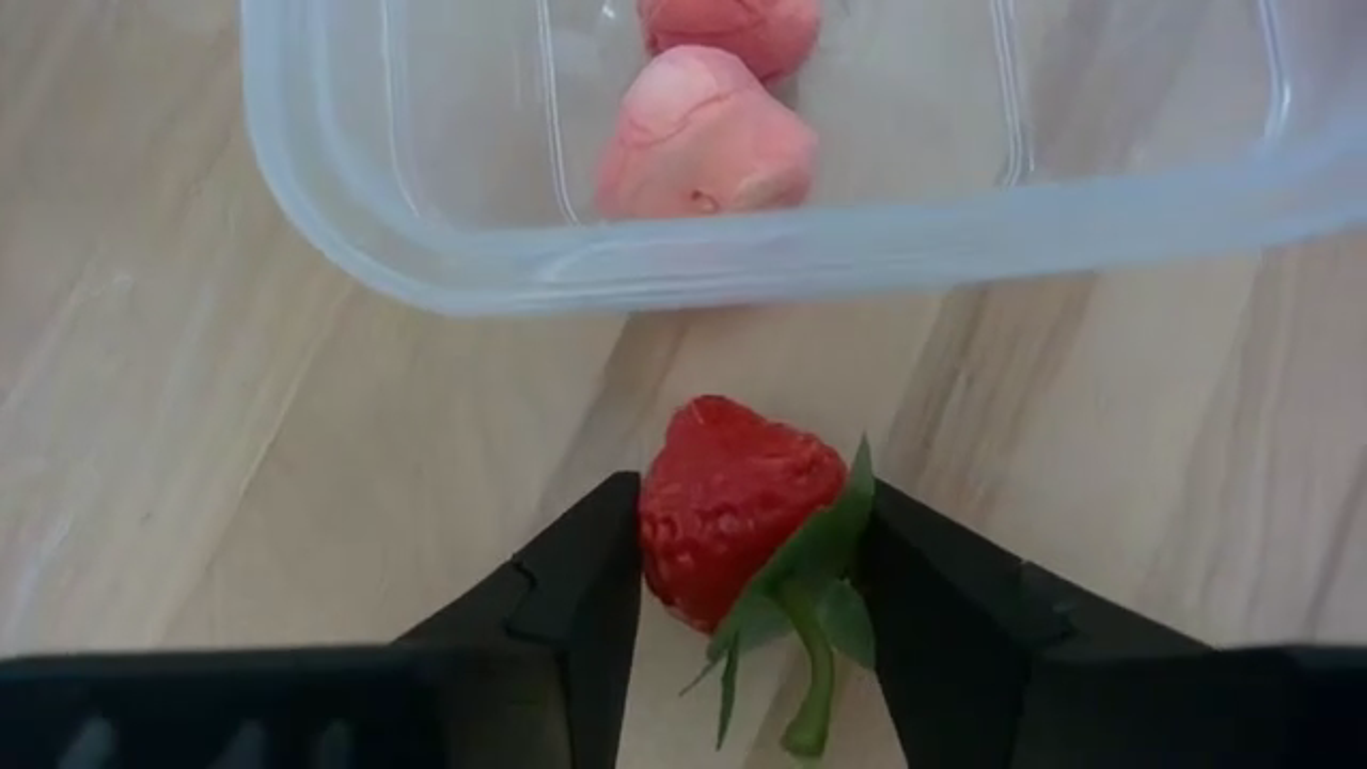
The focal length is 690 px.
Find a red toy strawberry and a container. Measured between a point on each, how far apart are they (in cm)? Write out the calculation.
Red toy strawberry: pixel (752, 509), depth ≈ 8.8 cm
Container: pixel (1064, 135), depth ≈ 12.0 cm
Offset in the image plane ≈ 8.3 cm
Depth offset = 12.0 − 8.8 = 3.2 cm
Distance = √(offset in the image plane² + depth offset²) = √(8.3² + 3.2²) = 8.9 cm
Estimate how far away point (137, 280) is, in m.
0.121
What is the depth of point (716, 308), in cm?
11.7
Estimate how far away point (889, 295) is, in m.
0.117
